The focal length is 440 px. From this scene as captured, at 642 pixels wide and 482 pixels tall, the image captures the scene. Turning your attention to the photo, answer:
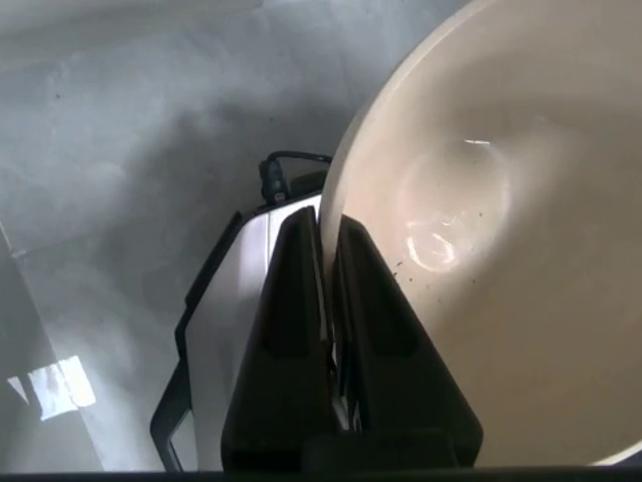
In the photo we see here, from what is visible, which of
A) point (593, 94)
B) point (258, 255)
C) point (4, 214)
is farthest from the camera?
point (4, 214)

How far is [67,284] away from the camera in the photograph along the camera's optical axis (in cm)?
62.4

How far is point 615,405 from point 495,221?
72 millimetres

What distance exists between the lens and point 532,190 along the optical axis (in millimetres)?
169

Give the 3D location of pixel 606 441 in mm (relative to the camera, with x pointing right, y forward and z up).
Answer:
(89, 141, -63)

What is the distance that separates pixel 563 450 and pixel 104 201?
0.63 metres

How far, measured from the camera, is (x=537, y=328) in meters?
0.16

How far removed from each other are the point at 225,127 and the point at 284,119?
0.292 feet

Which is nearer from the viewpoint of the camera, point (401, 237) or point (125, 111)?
point (401, 237)

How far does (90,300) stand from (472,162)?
640 millimetres

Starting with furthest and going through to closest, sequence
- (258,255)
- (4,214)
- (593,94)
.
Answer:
1. (4,214)
2. (258,255)
3. (593,94)

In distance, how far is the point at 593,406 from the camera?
0.15 m

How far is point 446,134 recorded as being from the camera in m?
0.16

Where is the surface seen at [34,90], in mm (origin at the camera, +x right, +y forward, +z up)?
(-386, 556, 203)

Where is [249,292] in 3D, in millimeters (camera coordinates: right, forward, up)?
(-76, 456, -54)

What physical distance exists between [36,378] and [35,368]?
0.01 metres

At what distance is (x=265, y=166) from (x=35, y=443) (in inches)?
18.42

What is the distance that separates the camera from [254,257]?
448 millimetres

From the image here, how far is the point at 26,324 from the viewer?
58.4 cm

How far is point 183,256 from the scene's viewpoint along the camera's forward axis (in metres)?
0.67

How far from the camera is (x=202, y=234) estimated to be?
666 millimetres

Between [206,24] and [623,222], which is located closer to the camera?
[623,222]

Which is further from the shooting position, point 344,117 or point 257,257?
point 344,117
